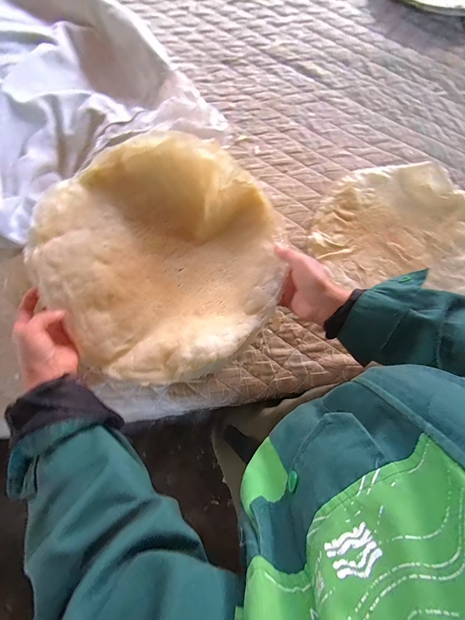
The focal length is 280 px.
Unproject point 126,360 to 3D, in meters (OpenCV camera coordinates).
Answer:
(-0.144, 0.068, 0.375)

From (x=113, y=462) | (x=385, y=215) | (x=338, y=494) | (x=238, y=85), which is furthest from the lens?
(x=238, y=85)

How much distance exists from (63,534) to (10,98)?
743 mm

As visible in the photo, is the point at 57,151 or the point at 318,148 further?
the point at 318,148

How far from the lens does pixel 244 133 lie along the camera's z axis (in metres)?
0.64

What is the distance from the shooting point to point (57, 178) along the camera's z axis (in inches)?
23.09

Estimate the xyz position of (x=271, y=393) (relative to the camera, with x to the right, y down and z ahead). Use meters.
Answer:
(0.073, 0.158, 0.524)

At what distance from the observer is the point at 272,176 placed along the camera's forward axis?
618 mm

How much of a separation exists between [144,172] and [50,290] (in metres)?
0.22

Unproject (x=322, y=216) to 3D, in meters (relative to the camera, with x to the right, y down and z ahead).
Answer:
(0.190, -0.197, 0.585)

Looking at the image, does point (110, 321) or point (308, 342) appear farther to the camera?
point (308, 342)

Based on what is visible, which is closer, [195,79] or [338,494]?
[338,494]

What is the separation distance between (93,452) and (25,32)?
2.811ft

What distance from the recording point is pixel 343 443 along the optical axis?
0.628 feet

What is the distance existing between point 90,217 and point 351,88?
688 mm

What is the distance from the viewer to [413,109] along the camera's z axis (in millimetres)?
670

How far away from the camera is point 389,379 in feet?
0.73

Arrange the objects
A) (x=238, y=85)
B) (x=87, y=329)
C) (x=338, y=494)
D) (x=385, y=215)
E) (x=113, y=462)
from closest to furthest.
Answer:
1. (x=338, y=494)
2. (x=113, y=462)
3. (x=87, y=329)
4. (x=385, y=215)
5. (x=238, y=85)

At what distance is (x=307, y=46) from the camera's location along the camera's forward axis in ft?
2.24

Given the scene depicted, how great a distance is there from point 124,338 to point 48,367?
0.09 metres

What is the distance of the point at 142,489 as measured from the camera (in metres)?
0.30

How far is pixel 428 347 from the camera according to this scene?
0.30m
